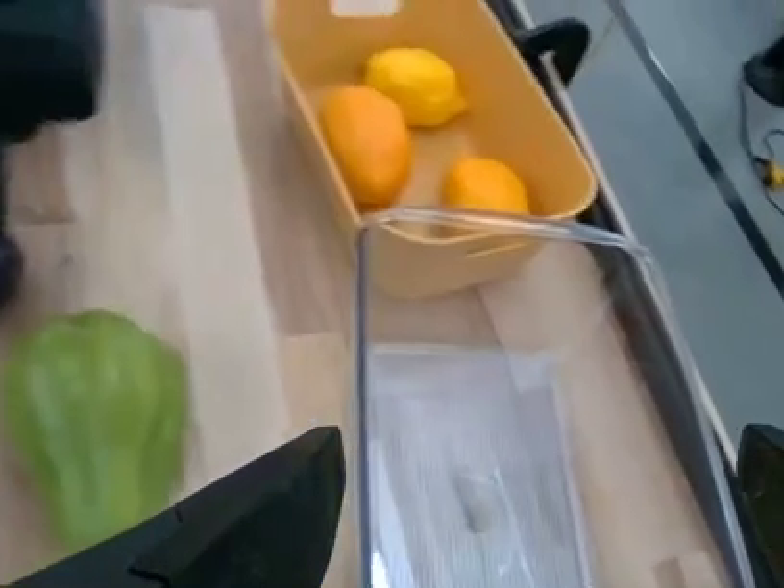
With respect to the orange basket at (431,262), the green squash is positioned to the left in the frame.
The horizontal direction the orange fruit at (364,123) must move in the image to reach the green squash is left.
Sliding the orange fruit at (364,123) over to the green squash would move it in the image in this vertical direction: down.
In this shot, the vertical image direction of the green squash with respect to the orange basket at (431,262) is down.
